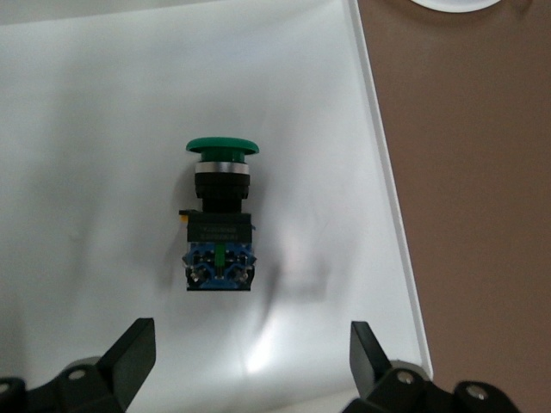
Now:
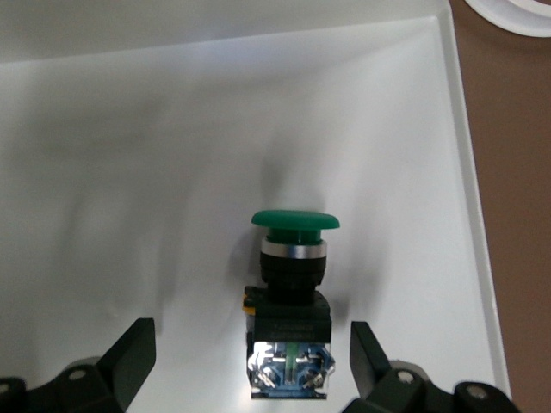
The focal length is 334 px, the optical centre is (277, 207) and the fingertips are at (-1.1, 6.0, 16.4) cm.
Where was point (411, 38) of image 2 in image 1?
[321, 3]
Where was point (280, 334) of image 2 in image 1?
[209, 236]
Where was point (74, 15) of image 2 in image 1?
out of view
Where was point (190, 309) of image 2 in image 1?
[140, 233]
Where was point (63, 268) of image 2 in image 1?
[32, 197]
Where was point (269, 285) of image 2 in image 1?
[202, 199]
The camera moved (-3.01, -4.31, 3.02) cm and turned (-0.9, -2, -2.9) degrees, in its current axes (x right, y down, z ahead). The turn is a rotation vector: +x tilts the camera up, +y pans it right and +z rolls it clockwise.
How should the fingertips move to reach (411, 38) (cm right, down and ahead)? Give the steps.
Match in image 1: (321, 3)
Lens distortion: small
With the camera's turn undone = (321, 3) rotated by (0.9, 2, 2.9) degrees = (344, -3)
Shift in x = 344 − 411 = -67 px
Pixels from centre = 344 − 277 = 67 px
Depth = (focal length × move right − pixels from centre × move ahead) / shift = (334 × (-3.01) − 67 × 3.02) / (-67) = (-1005.34 − 202.34) / (-67) = -1207.68 / (-67) = 18.0 cm
Right of the camera ≈ 7.4 cm
Down from the camera ≈ -9.2 cm
Offset = (right, down, depth) − fingertips = (7.4, -9.2, 18.0) − (-1.1, 6.0, 16.4) = (8.5, -15.2, 1.6) cm
Between the fingers? no
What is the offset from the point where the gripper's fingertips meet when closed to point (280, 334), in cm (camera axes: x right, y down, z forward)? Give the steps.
Match in image 1: (209, 236)
Lens distortion: small
With the camera's turn undone = (209, 236) rotated by (0.9, 2, 2.9) degrees = (220, 227)
Shift in y = 227 − 334 = -107 px
Pixels from centre = 227 − 207 = 20 px
Depth = (focal length × move down − pixels from centre × move ahead) / shift = (334 × (-4.31) − 20 × 3.02) / (-107) = (-1439.54 − 60.4) / (-107) = -1499.94 / (-107) = 14.0 cm
Right of the camera = (x − centre x) × depth / focal length = (280 − 277) × 14.0 / 334 = 0.1 cm
Down from the camera = (y − centre y) × depth / focal length = (334 − 207) × 14.0 / 334 = 5.3 cm
Offset = (right, down, depth) − fingertips = (0.1, 5.3, 14.0) − (-1.1, 6.0, 16.4) = (1.2, -0.7, -2.4) cm
Between the fingers? yes
